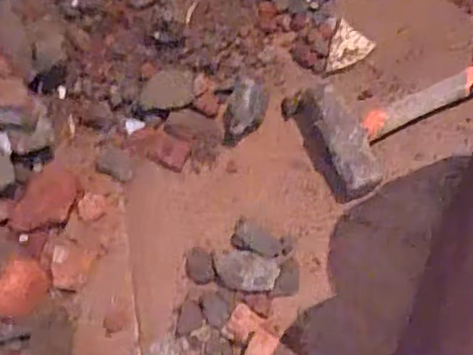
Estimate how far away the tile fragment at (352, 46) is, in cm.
66.0
